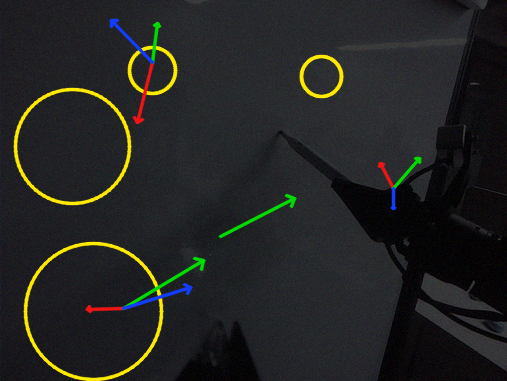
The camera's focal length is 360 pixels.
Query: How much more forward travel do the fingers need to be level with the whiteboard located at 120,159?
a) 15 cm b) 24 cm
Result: b
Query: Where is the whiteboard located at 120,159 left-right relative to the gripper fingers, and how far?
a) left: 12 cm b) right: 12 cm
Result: a
